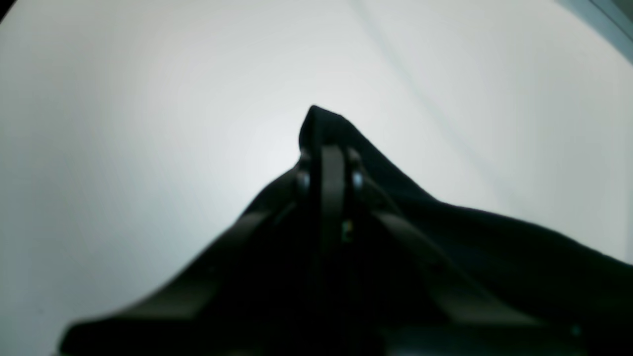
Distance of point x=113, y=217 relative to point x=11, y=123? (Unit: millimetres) 90
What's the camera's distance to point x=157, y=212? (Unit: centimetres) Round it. 17
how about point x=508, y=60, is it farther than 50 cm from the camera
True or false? false
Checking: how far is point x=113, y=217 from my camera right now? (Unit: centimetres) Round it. 16
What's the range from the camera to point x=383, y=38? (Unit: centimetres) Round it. 25
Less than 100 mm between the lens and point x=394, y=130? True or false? false
